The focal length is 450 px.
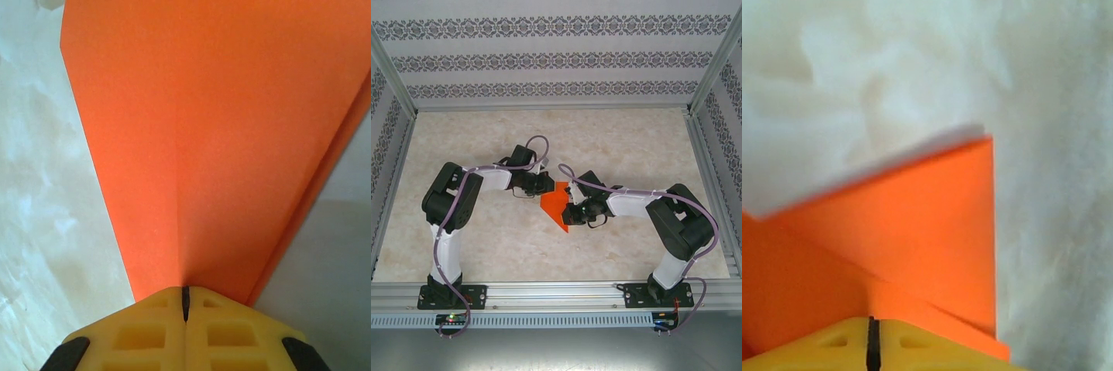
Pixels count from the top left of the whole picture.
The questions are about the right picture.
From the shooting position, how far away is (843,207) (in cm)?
8.4

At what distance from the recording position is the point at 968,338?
0.418 feet

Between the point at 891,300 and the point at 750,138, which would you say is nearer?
the point at 750,138

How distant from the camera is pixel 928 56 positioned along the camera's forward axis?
101mm

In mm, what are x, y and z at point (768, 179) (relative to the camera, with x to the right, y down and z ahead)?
(-27, -1, 74)

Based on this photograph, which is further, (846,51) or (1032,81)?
(1032,81)

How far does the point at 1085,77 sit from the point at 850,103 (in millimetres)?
113

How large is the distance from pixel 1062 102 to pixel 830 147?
10.1 centimetres

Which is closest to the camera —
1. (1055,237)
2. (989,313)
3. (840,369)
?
(840,369)

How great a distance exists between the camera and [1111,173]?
0.21m

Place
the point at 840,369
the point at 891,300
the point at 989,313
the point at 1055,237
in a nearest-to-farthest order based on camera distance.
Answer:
the point at 840,369 < the point at 891,300 < the point at 989,313 < the point at 1055,237

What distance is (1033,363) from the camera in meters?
0.17

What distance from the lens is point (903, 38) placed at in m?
0.09

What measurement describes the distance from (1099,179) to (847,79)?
0.464 feet

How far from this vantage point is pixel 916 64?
9.8 centimetres

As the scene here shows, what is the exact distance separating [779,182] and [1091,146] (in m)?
0.14

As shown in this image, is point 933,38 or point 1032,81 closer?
point 933,38

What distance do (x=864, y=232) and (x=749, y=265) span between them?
0.03m

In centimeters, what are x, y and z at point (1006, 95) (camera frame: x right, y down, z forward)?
(2.2, -2.6, 12.9)

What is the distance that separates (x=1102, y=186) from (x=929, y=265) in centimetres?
11.8

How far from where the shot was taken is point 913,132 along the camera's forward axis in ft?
0.33

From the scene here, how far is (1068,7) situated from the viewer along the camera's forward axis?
151 millimetres

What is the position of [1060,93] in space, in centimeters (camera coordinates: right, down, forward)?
(4.4, -3.1, 15.5)
